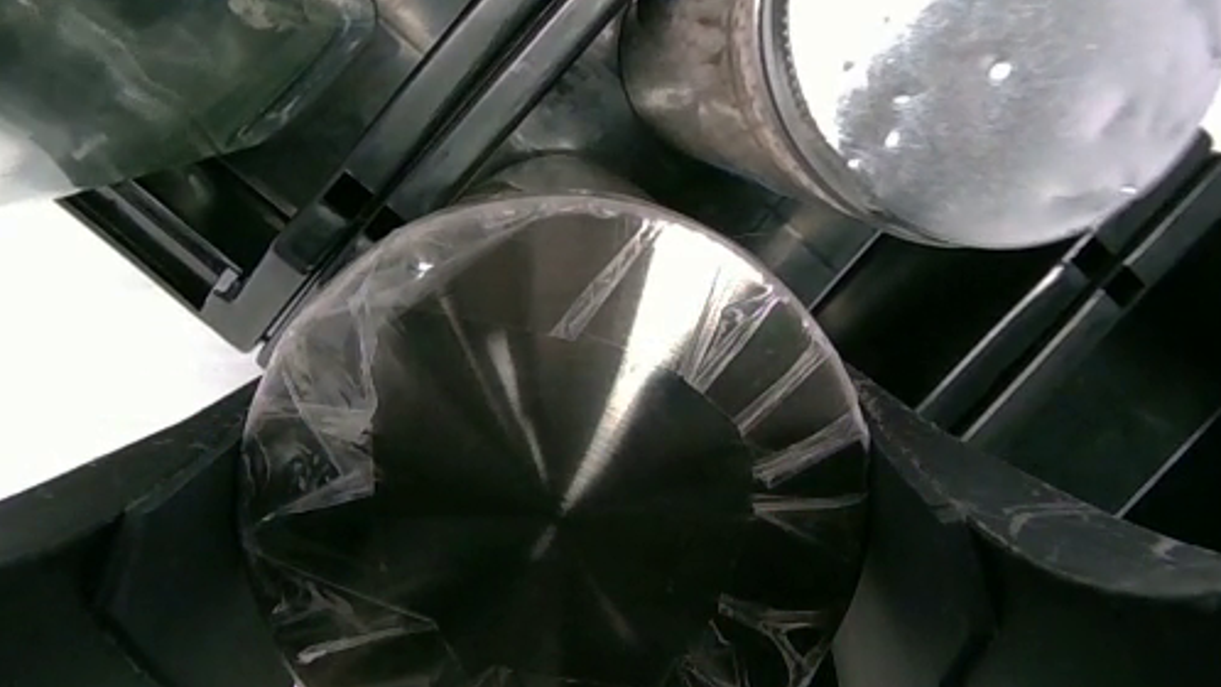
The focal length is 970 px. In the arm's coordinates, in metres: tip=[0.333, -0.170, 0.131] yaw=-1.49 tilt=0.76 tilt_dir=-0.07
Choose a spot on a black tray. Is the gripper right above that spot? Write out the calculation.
Black tray: pixel (491, 1)
Spot straight below the gripper: (572, 375)
Offset right in the picture ≈ -0.011 m
Offset up in the picture ≈ 0.062 m
Picture right, in the arm's axes = (cos(yaw), sin(yaw)) = (cos(-1.49), sin(-1.49)) = (0.081, -0.997)
Picture up, in the arm's axes = (-sin(yaw), cos(yaw)) = (0.997, 0.081)
Move = offset right * picture right + offset up * picture up = -0.011 * (0.081, -0.997) + 0.062 * (0.997, 0.081) = (0.061, 0.016) m
Goal = tip + move = (0.333, -0.170) + (0.061, 0.016) = (0.394, -0.154) m
Distance to move = sqrt(0.061^2 + 0.016^2) = 0.063 m
Lined up (within 0.02 m)? 0.063 >= 0.02, so no
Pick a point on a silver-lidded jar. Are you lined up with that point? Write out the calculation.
Silver-lidded jar: pixel (552, 516)
Spot straight below the gripper: (572, 375)
Offset right in the picture ≈ -0.006 m
Offset up in the picture ≈ -0.004 m
Picture right, in the arm's axes = (cos(yaw), sin(yaw)) = (cos(-1.49), sin(-1.49)) = (0.081, -0.997)
Picture up, in the arm's axes = (-sin(yaw), cos(yaw)) = (0.997, 0.081)
Move = offset right * picture right + offset up * picture up = -0.006 * (0.081, -0.997) + (-0.004) * (0.997, 0.081) = (-0.004, 0.006) m
Goal = tip + move = (0.333, -0.170) + (-0.004, 0.006) = (0.329, -0.164) m
Distance to move = sqrt((-0.004)^2 + 0.006^2) = 0.007 m
Lined up (within 0.02 m)? 0.007 < 0.02, so yes
